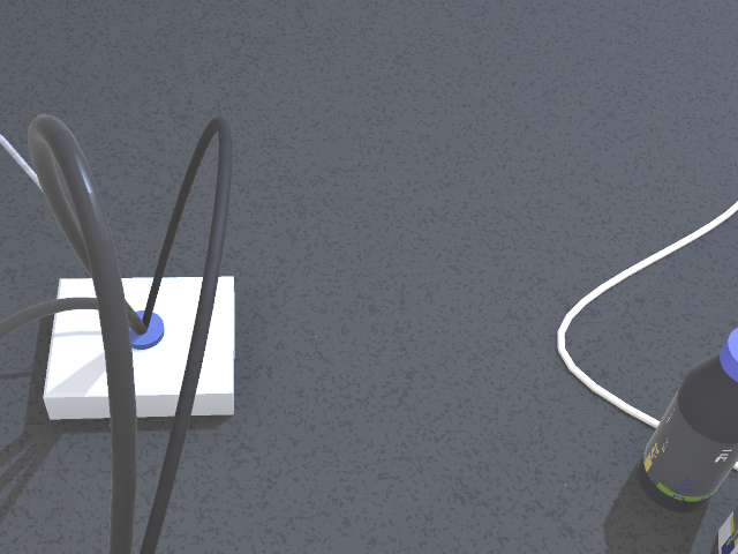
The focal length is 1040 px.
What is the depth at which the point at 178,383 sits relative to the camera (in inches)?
24.97

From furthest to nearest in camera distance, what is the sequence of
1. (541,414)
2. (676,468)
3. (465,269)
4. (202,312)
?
(465,269), (541,414), (676,468), (202,312)

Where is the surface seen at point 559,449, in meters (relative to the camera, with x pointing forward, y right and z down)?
(0.659, 0.121, 0.109)

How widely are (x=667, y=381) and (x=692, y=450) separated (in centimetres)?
11.5

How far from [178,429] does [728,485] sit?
1.449 feet

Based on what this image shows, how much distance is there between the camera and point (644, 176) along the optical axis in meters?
0.819

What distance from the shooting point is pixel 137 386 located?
24.85 inches

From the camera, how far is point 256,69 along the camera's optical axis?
864 millimetres

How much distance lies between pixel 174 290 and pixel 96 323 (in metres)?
0.054

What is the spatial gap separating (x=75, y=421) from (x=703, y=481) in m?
0.380

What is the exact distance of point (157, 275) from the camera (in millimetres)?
608

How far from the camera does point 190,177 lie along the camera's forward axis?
0.513m

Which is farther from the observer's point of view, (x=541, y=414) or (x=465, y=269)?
(x=465, y=269)

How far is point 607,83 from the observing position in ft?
2.908

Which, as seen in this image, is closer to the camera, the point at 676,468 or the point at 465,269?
the point at 676,468

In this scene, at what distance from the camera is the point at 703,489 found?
0.614 m

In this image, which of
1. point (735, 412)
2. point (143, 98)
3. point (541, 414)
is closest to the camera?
point (735, 412)

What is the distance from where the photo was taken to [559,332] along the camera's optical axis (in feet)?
2.331

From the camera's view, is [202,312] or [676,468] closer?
[202,312]

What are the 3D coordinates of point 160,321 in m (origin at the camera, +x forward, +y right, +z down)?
(0.656, -0.131, 0.028)

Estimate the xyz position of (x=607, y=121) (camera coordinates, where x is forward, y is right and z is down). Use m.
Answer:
(0.856, 0.196, -0.128)

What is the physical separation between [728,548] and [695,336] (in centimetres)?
16.7

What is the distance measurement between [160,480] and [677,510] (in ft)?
1.333
